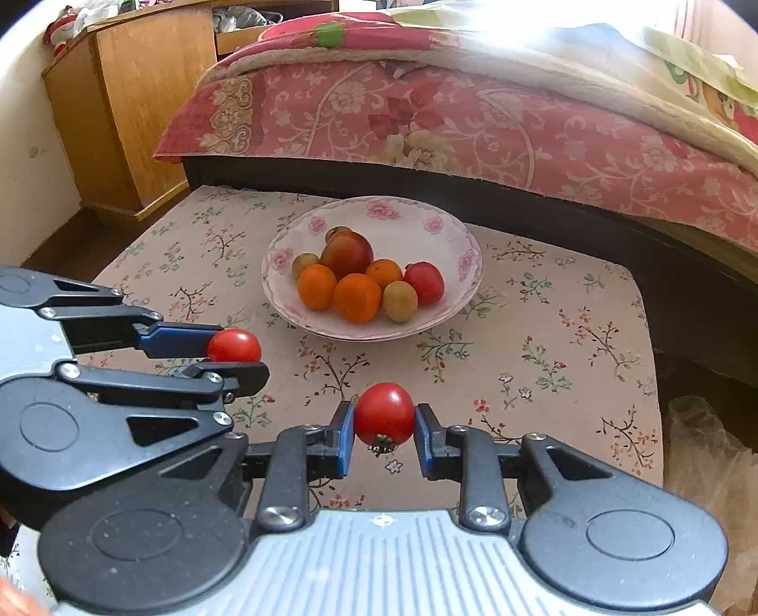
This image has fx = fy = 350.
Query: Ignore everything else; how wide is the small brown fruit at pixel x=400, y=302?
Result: about 1.0 inches
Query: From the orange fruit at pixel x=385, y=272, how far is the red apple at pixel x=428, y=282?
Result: about 1.3 inches
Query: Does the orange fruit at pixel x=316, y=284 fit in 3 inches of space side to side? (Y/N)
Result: Y
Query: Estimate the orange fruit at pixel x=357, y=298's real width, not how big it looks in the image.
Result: about 1.4 inches
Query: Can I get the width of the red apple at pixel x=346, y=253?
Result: about 1.5 inches
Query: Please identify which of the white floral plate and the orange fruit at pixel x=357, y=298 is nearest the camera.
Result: the orange fruit
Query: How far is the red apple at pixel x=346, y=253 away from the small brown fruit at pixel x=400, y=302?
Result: about 2.4 inches
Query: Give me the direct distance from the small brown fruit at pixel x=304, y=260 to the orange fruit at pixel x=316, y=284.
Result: about 1.3 inches
